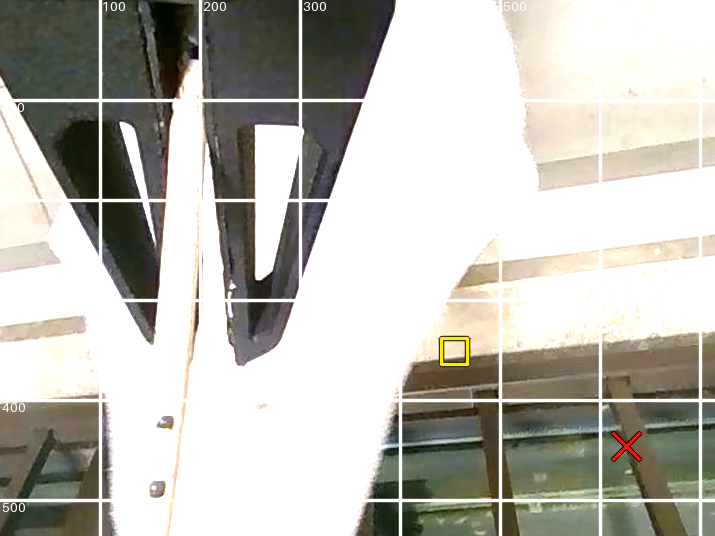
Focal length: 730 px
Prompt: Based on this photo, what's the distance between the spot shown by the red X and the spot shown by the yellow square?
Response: Around 20.2 cm

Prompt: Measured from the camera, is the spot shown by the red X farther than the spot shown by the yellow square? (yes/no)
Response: No

